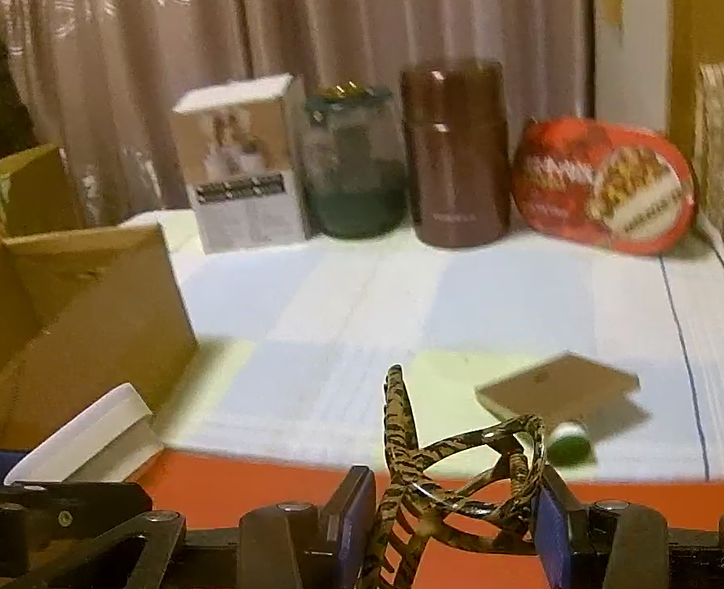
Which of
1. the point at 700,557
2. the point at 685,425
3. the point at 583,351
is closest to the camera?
the point at 700,557

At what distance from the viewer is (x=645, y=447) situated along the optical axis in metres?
0.361

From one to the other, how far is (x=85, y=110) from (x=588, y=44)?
1.512 metres

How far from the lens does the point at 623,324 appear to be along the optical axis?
0.484m

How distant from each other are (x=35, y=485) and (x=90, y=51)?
6.102 ft

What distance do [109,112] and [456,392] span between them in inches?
67.10

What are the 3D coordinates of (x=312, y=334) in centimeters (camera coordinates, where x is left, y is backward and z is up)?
(4.6, -54.8, -3.6)

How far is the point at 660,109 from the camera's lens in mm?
660

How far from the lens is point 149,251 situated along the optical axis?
477 millimetres

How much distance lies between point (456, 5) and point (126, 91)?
3.303 feet

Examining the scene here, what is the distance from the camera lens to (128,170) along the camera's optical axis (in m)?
1.842

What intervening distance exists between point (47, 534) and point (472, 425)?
31.3 centimetres

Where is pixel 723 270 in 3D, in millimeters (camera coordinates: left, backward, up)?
(-359, -526, 29)

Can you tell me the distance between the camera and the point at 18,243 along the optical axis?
1.763ft

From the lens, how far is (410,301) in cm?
57.1

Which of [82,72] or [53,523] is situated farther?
[82,72]

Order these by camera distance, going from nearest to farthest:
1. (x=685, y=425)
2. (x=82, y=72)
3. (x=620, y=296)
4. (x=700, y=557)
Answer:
(x=700, y=557), (x=685, y=425), (x=620, y=296), (x=82, y=72)

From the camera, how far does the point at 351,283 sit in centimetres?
61.7

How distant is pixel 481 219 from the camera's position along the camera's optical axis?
0.631 m

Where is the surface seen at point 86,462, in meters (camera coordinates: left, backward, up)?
(0.102, -0.196, -0.058)

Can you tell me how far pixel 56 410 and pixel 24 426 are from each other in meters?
0.033

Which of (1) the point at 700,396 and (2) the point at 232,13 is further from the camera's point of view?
(2) the point at 232,13
